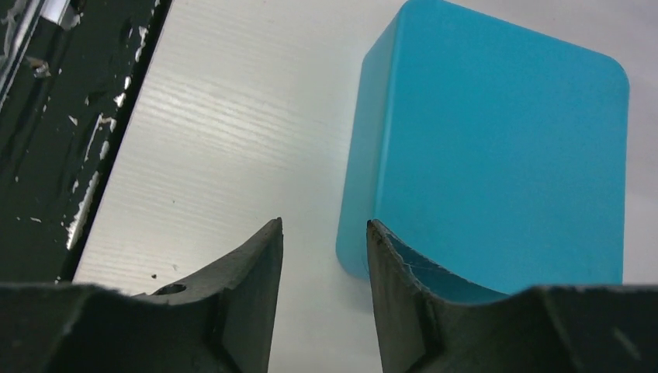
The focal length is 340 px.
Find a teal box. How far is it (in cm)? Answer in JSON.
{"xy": [487, 163], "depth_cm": 20.4}
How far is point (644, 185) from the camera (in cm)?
32.8
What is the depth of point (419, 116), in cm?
19.6
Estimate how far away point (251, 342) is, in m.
0.082
